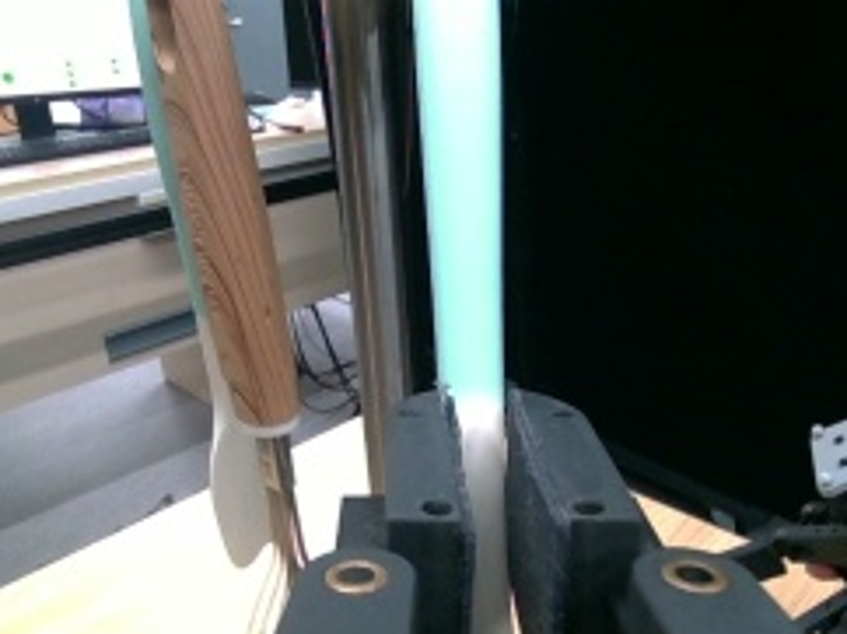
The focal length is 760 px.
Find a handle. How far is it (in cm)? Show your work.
Position in the image: (225, 218)
Endpoints: (182, 220), (264, 202)
Apparent size = sqrt((264 - 182)**2 + (220 - 202)**2) = 84 px
True size ~ 2.0 cm
Distance = focal length * true size / apparent size = 760 * 2.0 / 84 = 18.1 cm
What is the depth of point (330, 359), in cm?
207.7
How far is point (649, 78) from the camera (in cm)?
94.2
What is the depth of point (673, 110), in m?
0.93
